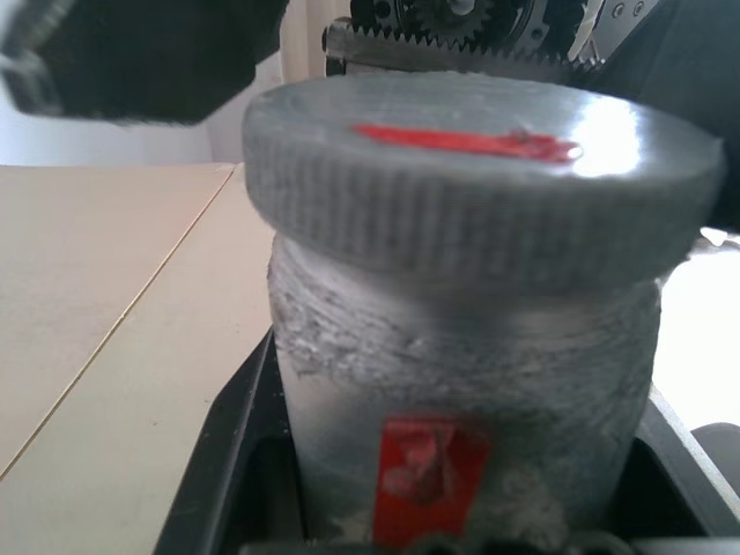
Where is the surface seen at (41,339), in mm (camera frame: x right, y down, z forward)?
(-254, 46, 346)

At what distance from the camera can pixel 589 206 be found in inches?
1.93

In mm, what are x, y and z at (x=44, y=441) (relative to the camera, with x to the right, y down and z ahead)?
(-194, 96, 267)

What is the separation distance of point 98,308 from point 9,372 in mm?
80

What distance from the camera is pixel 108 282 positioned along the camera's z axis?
41.4 centimetres

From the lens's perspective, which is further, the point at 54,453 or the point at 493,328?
the point at 54,453

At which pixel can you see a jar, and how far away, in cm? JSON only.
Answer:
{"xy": [461, 405], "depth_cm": 5.8}

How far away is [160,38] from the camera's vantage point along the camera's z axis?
0.072 metres

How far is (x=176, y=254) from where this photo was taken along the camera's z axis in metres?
0.460

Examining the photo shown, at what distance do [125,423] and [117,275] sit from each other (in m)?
0.194

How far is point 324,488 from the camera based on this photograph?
0.061 meters

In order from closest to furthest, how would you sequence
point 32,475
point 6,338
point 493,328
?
point 493,328, point 32,475, point 6,338

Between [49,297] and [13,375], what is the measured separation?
3.95 inches

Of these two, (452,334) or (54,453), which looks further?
(54,453)

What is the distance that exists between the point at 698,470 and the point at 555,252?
0.039 meters

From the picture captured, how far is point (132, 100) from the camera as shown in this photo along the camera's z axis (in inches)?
2.81

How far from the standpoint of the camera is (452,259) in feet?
0.169

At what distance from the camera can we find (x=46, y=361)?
1.065 feet
